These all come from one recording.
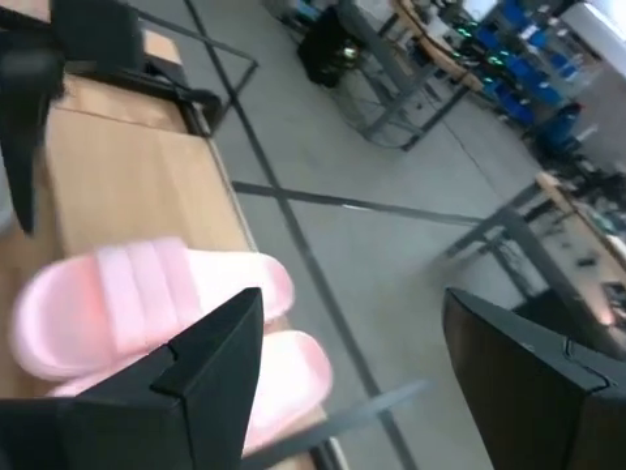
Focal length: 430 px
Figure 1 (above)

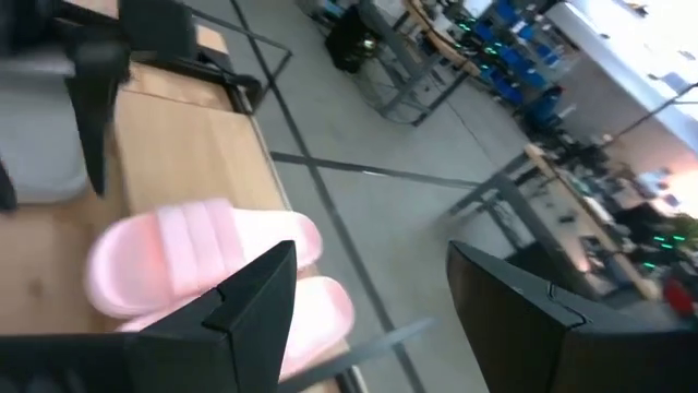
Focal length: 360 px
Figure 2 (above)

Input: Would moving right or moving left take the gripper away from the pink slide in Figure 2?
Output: right
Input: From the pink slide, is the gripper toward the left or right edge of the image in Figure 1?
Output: right
